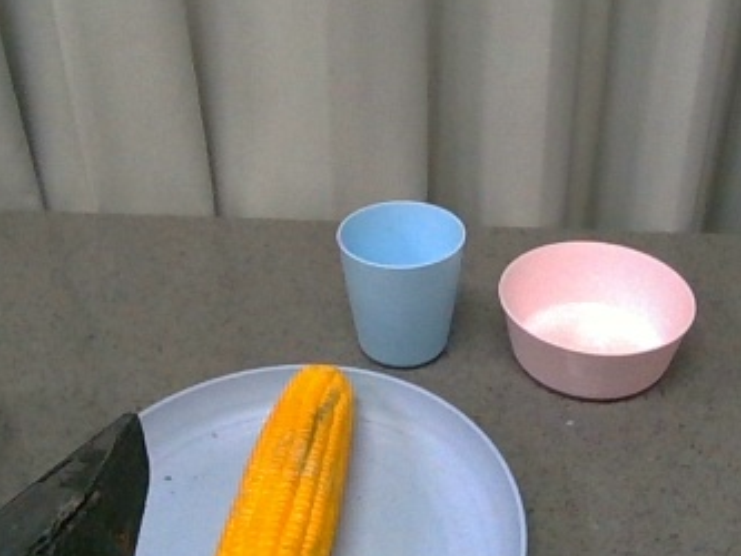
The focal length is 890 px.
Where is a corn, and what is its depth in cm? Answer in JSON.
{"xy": [279, 532], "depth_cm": 37.8}
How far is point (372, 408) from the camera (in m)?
0.502
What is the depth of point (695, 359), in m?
0.569
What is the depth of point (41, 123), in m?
0.703
